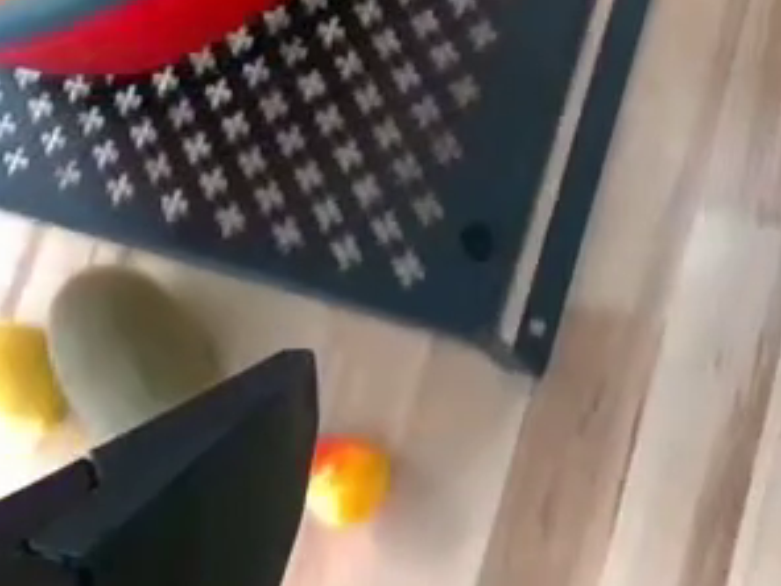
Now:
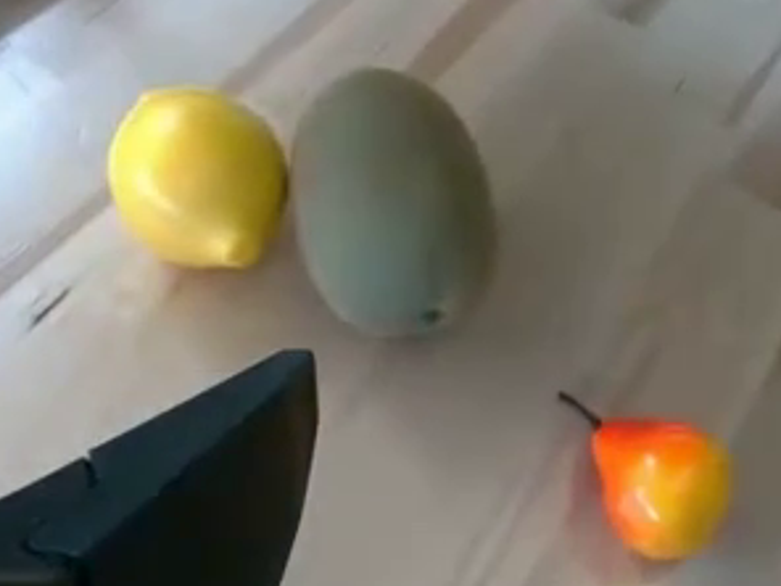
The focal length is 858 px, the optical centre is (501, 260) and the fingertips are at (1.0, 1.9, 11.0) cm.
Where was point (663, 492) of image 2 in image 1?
[330, 494]
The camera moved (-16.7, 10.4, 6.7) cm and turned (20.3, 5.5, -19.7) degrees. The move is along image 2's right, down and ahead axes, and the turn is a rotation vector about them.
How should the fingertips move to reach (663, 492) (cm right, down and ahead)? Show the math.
In image 1: (330, 494)
Lens distortion: small
With the camera's turn undone = (330, 494) rotated by (-20.3, -5.5, 19.7) degrees = (63, 771)
Disparity in x = 63 − 663 = -600 px
Pixels from centre = 63 − 501 = -438 px
Depth = (focal length × move right − pixels from centre × move ahead) / disparity = (858 × (-16.7) − (-438) × 6.7) / (-600) = (-14328.6 − (-2934.6)) / (-600) = -11394 / (-600) = 19.0 cm
Right of the camera = (x − centre x) × depth / focal length = (663 − 501) × 19.0 / 858 = 3.6 cm
Down from the camera = (y − centre y) × depth / focal length = (492 − 260) × 19.0 / 858 = 5.1 cm
Offset = (right, down, depth) − fingertips = (3.6, 5.1, 19.0) − (1.0, 1.9, 11.0) = (2.6, 3.2, 8.0) cm
Between the fingers? no
